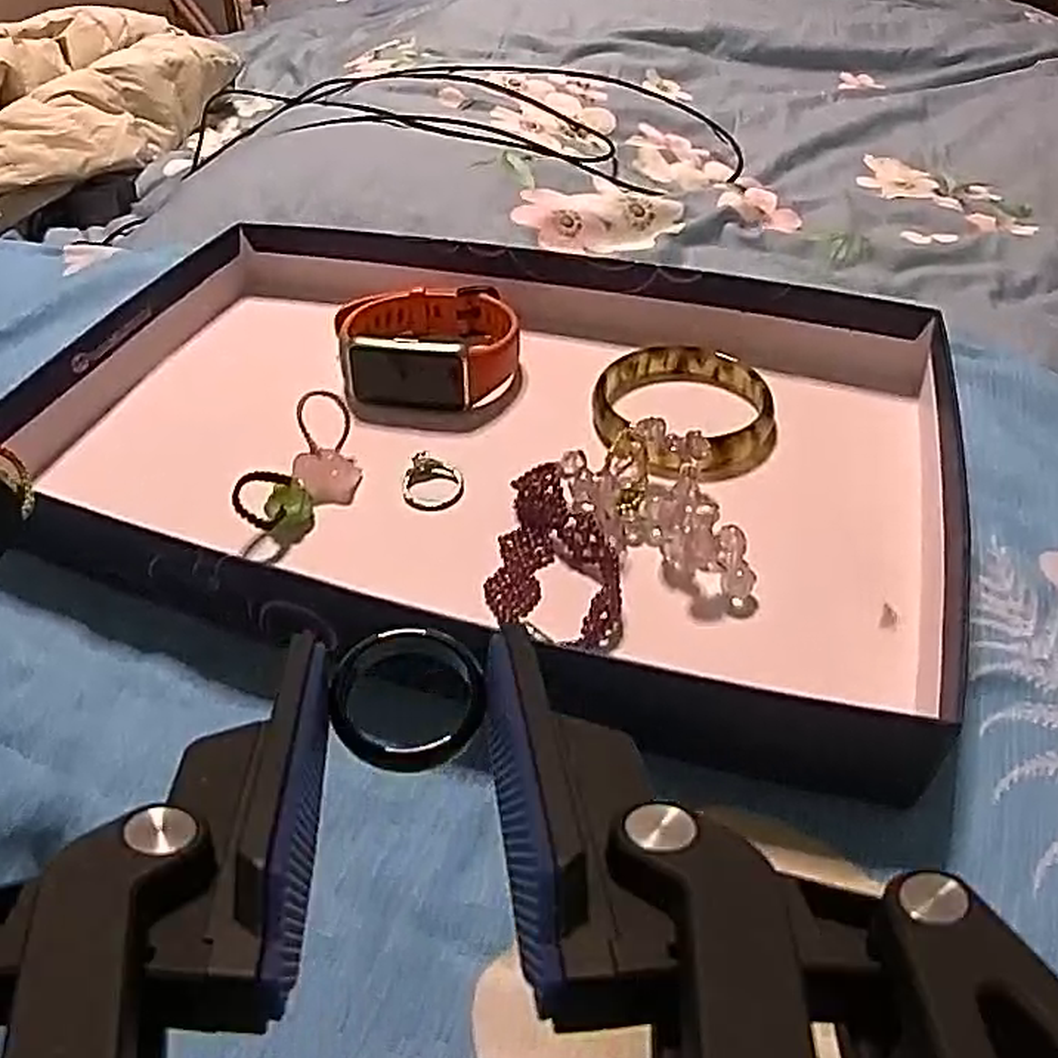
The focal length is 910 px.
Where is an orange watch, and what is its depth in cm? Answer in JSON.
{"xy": [408, 346], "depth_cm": 30.4}
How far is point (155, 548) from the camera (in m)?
0.233
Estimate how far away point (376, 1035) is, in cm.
14.9
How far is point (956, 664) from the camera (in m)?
0.168
